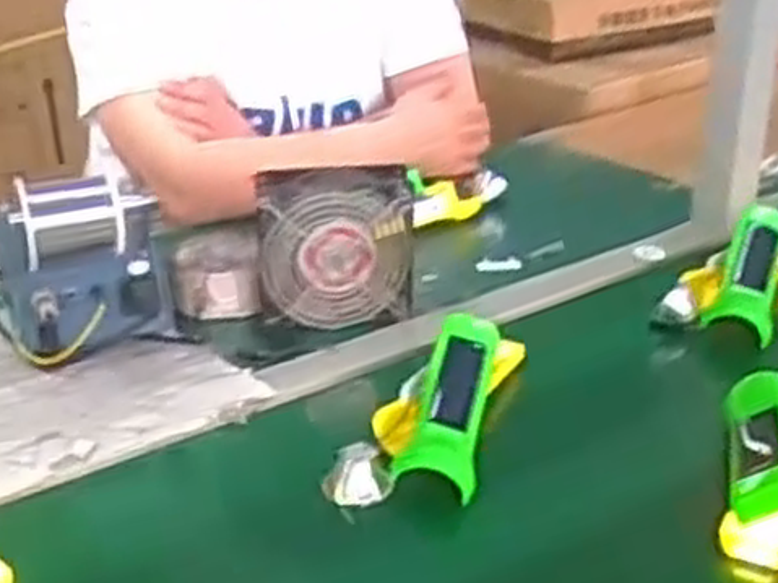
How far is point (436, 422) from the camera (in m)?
0.764
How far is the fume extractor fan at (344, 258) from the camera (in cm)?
92.0
